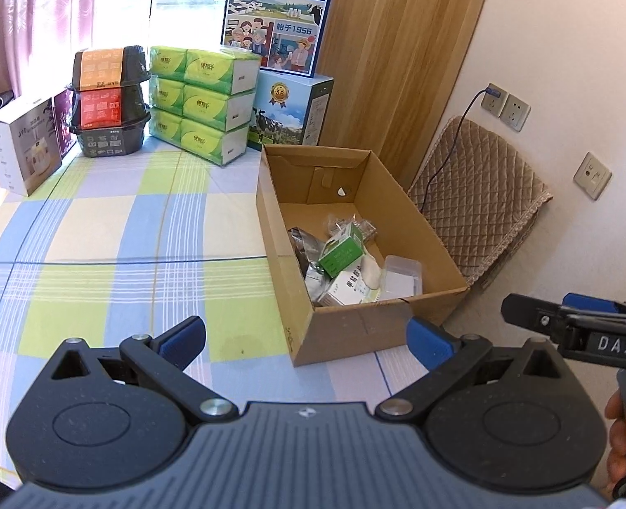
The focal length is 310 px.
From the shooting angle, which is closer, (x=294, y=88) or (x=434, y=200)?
(x=294, y=88)

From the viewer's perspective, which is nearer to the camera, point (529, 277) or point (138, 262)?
point (138, 262)

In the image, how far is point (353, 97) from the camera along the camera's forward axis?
31.41 inches

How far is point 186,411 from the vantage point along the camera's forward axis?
0.06 meters

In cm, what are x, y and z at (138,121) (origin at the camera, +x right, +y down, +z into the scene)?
(-39.4, -29.6, 56.6)

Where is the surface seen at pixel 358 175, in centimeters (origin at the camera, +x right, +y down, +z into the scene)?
(9.1, -15.8, 59.6)

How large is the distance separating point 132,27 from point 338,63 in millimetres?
1257

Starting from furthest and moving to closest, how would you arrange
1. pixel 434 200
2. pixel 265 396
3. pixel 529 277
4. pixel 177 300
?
1. pixel 434 200
2. pixel 529 277
3. pixel 177 300
4. pixel 265 396

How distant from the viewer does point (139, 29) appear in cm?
109.9

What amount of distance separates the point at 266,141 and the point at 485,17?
2.678 ft

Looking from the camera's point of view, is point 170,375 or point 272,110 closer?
point 170,375

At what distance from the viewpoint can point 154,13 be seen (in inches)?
43.58

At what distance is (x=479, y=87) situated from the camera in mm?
756

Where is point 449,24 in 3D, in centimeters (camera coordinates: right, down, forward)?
(41.8, -69.0, 66.9)

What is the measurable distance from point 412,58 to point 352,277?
730mm

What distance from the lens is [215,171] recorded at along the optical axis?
2.079ft

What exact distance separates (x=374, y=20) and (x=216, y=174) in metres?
0.58

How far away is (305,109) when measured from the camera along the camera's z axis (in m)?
0.61

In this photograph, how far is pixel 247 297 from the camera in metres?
0.44

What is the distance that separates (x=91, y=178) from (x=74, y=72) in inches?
9.91

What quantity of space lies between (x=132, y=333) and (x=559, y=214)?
0.92 m

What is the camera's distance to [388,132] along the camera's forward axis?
928 mm

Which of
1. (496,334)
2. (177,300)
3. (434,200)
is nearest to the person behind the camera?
(177,300)
